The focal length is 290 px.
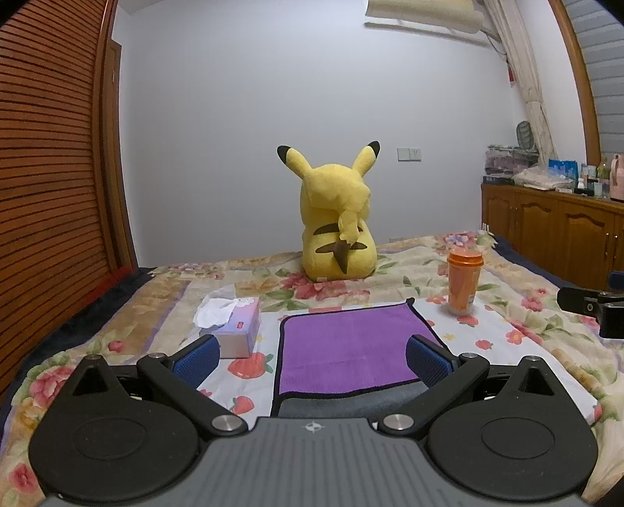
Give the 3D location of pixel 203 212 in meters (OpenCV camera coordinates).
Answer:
(-0.744, -0.383, 1.803)

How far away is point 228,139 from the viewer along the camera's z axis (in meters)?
1.669

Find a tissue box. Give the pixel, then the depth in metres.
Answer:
[234, 328], 0.490 metres

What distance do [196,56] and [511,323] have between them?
7.234ft

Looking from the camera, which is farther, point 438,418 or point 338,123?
point 338,123

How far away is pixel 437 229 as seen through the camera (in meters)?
1.955

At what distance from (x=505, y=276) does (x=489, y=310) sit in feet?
1.024

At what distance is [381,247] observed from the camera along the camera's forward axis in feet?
3.769

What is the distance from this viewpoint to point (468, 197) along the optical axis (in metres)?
1.884

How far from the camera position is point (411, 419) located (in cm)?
6.0

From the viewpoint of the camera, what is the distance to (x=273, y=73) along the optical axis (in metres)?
1.552

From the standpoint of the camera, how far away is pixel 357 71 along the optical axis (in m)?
1.582

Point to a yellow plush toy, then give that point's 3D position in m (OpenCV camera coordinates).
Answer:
[335, 230], at (0.061, -0.119, 0.863)

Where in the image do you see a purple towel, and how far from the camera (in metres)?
(347,347), 0.505 metres

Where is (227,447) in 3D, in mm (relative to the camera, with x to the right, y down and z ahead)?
(-18, 37, 50)

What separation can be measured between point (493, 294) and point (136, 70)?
244.8cm

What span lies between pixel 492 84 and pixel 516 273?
1805 mm

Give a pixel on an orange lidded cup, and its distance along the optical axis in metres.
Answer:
(464, 285), 0.554 metres

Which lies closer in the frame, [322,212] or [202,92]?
[322,212]

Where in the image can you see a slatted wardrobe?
(51,156)

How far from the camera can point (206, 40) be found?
1.418m

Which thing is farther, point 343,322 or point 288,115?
point 288,115
